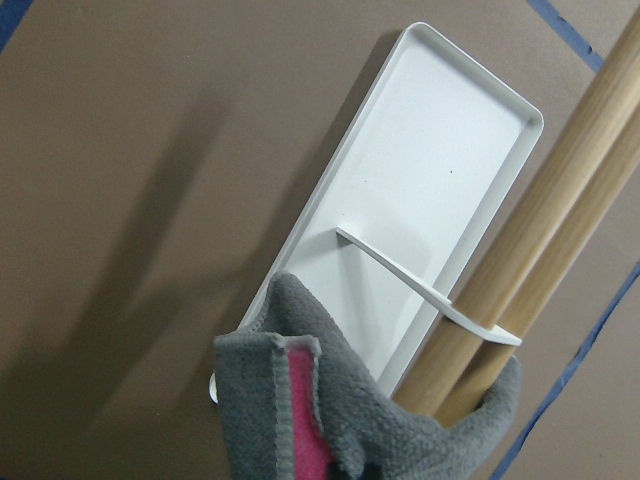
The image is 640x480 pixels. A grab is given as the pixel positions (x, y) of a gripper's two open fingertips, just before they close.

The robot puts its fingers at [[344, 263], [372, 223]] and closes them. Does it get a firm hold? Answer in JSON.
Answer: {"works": true}

